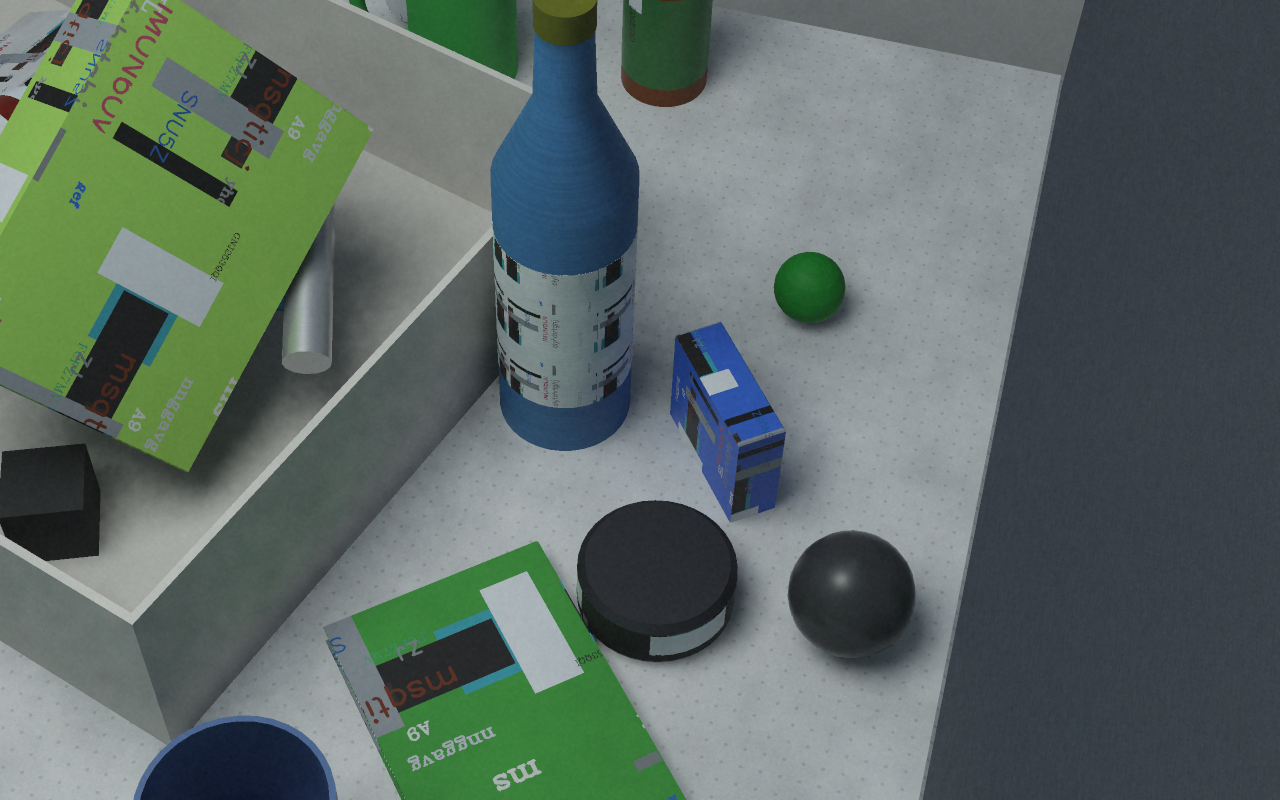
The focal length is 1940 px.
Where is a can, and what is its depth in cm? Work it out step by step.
Location: (656, 580)
Edge pixels: (657, 500), (657, 661)
Span in pixels = 661 - 500 = 161 px
Physical span ≈ 8.8 cm
Distance from the camera = focal length * physical span / span in pixels = 1940 * 8.8 / 161 = 106.0 cm
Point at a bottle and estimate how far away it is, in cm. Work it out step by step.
Location: (564, 245)
Edge pixels: (492, 225), (637, 225)
Span in pixels = 637 - 492 = 145 px
Physical span ≈ 7.4 cm
Distance from the camera = focal length * physical span / span in pixels = 1940 * 7.4 / 145 = 99.0 cm
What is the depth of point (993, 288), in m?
1.198
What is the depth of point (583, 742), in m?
0.980
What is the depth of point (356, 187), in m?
1.231
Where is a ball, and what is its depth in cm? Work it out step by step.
Location: (851, 594)
Edge pixels: (852, 530), (852, 658)
Span in pixels = 658 - 530 = 128 px
Physical span ≈ 6.6 cm
Distance from the camera = focal length * physical span / span in pixels = 1940 * 6.6 / 128 = 100.0 cm
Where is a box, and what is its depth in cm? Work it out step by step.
Location: (726, 421)
Edge pixels: (679, 334), (774, 507)
Span in pixels = sqrt((774 - 679)^2 + (507 - 334)^2) = 197 px
Physical span ≈ 11.0 cm
Distance from the camera = focal length * physical span / span in pixels = 1940 * 11.0 / 197 = 108.3 cm
